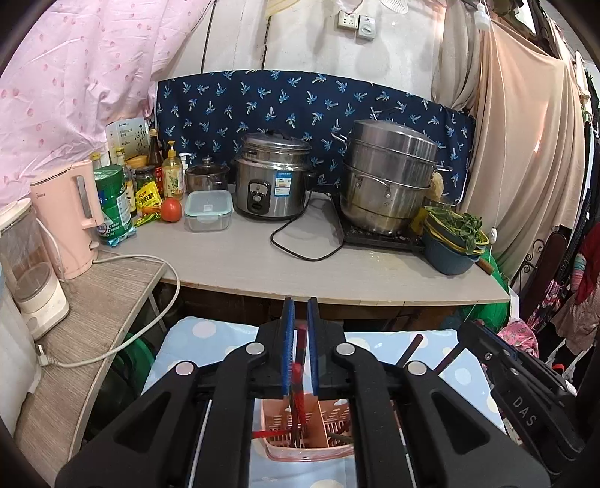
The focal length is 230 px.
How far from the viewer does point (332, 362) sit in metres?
0.074

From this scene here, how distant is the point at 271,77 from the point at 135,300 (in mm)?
860

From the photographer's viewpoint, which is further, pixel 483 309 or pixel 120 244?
pixel 483 309

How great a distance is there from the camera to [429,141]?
0.513 meters

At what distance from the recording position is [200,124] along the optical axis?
0.826 meters

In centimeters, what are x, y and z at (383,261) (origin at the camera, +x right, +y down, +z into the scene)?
(23.8, 5.2, 63.5)

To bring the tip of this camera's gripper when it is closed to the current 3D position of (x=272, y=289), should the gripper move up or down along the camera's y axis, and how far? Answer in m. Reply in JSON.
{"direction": "down", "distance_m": 0.063}

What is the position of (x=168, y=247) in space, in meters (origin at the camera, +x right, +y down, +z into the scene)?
(-0.354, 0.012, 0.548)

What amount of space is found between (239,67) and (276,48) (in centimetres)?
18.6

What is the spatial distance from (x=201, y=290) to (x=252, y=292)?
195 mm

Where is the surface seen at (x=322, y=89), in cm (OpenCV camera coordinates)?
(8.3, -59.3, 74.7)

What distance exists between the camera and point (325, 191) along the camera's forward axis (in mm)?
1028

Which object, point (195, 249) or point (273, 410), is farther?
point (195, 249)

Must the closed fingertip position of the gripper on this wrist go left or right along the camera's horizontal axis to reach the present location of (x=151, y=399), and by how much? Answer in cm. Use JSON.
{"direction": "left", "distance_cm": 4.5}

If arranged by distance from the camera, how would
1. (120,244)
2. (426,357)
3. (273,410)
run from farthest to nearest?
(120,244) > (426,357) > (273,410)

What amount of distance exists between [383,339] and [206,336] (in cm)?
35.6

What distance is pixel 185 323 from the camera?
0.412 metres

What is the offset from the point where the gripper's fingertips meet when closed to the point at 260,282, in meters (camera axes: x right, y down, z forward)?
(-0.088, 0.051, 0.366)

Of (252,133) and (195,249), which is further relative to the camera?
(252,133)

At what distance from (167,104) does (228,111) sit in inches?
12.09

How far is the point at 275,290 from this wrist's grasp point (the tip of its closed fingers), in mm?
362

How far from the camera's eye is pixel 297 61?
77.1 cm

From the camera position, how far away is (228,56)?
2.413 ft

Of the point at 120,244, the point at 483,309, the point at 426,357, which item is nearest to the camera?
the point at 426,357

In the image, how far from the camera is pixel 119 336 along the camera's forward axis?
273 mm

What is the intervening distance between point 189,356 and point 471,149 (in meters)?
1.249

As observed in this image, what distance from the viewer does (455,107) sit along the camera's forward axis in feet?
2.473
